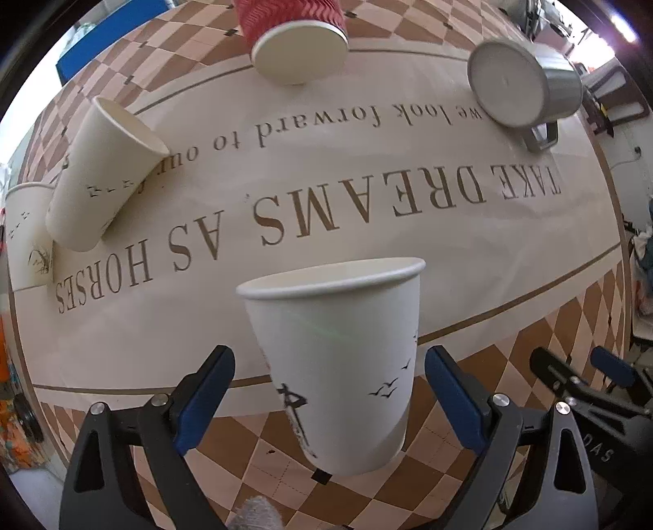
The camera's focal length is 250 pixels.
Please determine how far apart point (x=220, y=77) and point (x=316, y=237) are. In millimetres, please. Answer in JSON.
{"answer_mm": 161}
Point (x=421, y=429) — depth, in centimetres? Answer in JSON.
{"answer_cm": 13.9}
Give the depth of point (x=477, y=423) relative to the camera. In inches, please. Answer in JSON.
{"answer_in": 2.4}
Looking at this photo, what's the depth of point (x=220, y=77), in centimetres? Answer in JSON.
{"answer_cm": 14.1}
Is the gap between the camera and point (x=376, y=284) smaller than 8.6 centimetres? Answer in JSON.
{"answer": true}
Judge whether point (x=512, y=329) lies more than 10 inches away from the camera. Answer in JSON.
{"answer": false}
